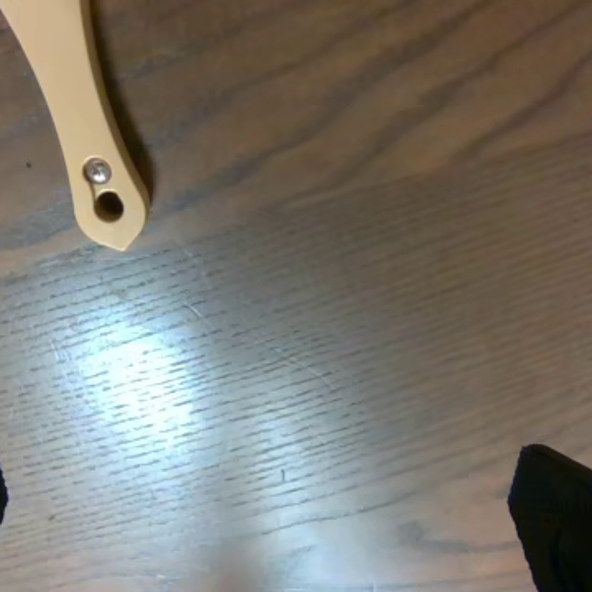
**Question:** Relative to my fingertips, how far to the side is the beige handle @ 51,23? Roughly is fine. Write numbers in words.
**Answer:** Sixty-two millimetres to the left.

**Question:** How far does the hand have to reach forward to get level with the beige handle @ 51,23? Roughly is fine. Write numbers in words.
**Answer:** One hundred nine millimetres.

